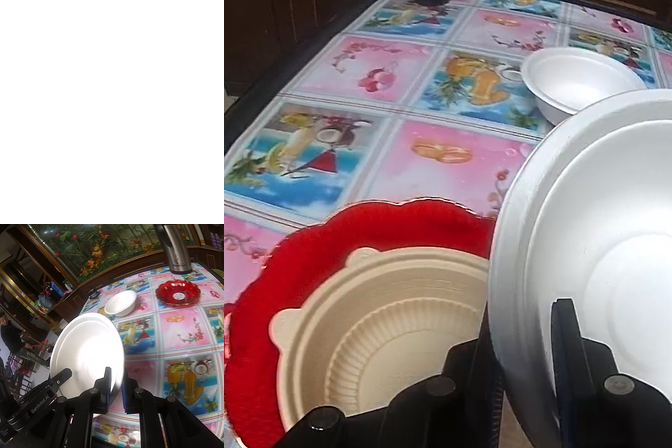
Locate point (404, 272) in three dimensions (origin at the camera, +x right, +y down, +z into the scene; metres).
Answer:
(-0.025, 0.026, 0.212)

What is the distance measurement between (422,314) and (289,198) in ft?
0.520

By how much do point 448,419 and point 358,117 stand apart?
13.10 inches

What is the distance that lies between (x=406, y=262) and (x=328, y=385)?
8.3cm

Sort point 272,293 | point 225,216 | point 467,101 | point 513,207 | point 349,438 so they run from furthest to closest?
point 467,101 > point 225,216 > point 272,293 > point 513,207 > point 349,438

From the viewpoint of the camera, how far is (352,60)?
42.8cm

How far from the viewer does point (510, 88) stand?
39.9 centimetres

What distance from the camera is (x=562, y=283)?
13.0cm

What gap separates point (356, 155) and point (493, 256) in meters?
0.258

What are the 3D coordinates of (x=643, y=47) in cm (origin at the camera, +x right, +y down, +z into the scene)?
(28.8, -27.3, 49.2)

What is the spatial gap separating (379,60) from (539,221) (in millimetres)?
386

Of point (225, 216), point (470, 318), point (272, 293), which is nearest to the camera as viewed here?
point (272, 293)

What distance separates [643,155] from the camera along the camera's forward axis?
0.131 metres

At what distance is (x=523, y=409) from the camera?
9.2 cm

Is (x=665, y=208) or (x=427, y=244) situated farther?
(x=427, y=244)

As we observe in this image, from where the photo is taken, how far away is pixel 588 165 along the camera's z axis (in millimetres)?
126

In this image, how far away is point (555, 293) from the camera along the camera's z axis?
0.418 ft

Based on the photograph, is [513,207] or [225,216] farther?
[225,216]

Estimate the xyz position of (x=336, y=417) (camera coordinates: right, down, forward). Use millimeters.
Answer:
(-26, 42, 76)

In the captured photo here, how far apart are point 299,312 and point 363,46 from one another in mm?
379

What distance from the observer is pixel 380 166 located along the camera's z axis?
1.069 ft

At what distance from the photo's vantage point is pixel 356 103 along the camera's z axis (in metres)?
0.379

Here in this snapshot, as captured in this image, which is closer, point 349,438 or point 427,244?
point 349,438
